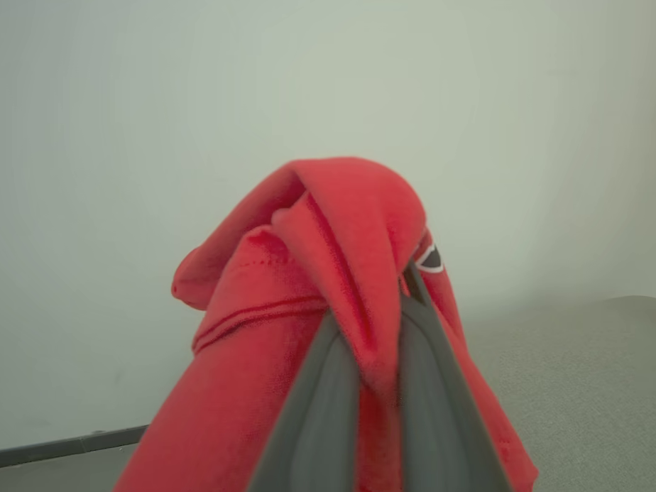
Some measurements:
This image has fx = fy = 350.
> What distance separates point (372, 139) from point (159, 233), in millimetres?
467 mm
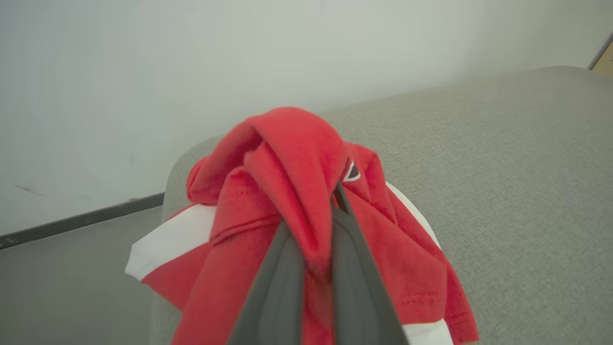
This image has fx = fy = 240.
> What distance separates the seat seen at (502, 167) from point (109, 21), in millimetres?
704 mm
